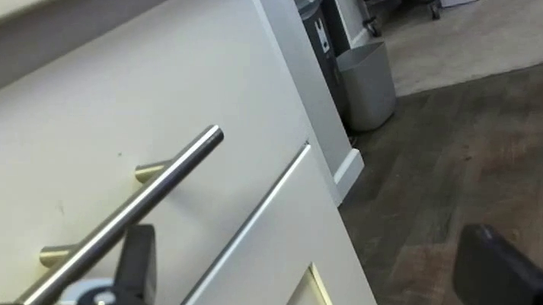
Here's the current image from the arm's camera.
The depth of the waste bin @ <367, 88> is 2.18 metres.
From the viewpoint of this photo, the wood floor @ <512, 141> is 1.79 metres away.
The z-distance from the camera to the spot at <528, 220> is 1.43 metres.
